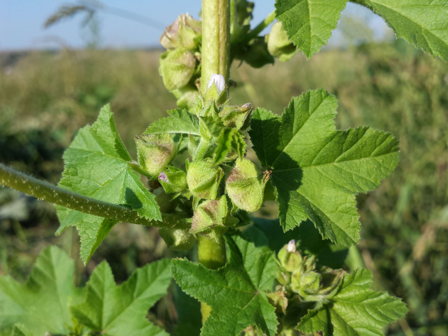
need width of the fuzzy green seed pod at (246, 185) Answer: About 1.1 cm.
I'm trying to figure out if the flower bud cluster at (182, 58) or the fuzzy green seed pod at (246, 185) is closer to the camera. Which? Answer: The fuzzy green seed pod.
